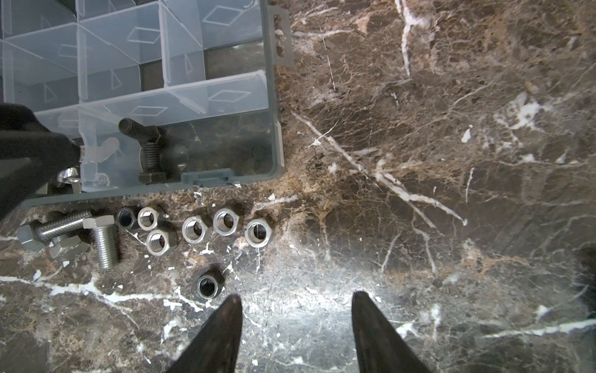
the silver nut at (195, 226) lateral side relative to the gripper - Left
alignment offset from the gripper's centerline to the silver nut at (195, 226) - 9.8 centimeters left / 3.8 centimeters down
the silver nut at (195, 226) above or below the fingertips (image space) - Above
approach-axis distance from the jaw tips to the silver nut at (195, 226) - 10.5 centimeters
